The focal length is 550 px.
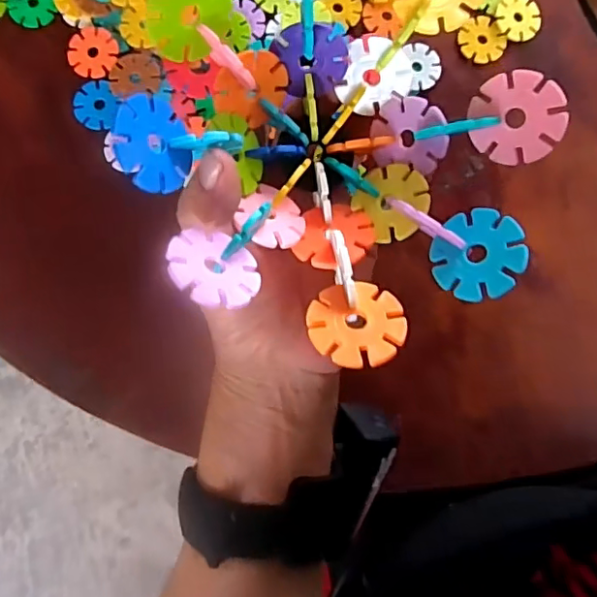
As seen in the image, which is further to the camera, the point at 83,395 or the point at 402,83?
the point at 83,395

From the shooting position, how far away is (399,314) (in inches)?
7.54

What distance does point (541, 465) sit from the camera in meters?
0.365

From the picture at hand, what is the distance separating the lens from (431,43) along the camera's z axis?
13.60 inches

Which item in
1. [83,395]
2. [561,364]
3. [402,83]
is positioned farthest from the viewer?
[561,364]

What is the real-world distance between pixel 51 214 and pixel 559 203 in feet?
1.056

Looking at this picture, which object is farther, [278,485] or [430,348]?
[430,348]

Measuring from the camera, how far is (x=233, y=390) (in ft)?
0.786

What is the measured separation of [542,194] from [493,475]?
0.572 feet

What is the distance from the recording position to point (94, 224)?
1.083 ft

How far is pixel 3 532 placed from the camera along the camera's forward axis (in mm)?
843

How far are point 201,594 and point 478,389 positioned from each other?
0.198 m

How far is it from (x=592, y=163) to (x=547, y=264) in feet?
0.254

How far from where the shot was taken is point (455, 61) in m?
0.352

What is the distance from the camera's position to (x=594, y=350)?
1.222ft

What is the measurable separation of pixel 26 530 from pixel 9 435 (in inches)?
5.36

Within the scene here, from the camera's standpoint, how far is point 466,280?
0.195 m

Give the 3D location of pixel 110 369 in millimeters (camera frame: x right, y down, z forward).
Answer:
(-112, 39, 333)

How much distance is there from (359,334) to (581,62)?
28.7 cm

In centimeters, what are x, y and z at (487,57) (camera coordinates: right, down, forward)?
(12.5, -16.1, 35.2)

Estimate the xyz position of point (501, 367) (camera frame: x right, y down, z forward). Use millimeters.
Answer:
(125, 38, 366)

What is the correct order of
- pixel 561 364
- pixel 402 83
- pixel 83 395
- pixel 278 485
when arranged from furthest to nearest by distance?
pixel 561 364
pixel 83 395
pixel 278 485
pixel 402 83
